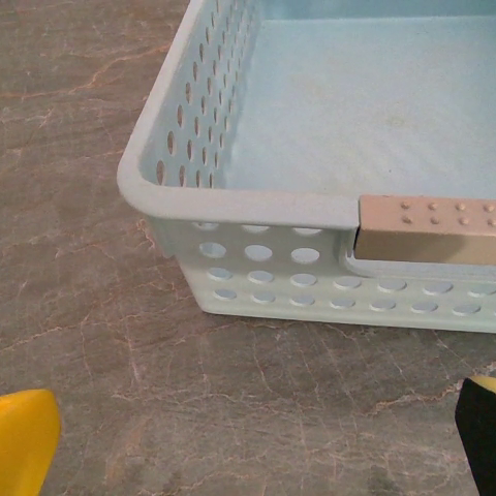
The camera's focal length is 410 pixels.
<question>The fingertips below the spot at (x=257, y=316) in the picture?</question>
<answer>Yes</answer>
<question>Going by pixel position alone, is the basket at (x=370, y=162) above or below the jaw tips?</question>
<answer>Above</answer>
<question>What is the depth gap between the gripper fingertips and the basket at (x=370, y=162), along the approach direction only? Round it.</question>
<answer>6 inches</answer>
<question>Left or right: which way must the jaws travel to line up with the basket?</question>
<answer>Right</answer>
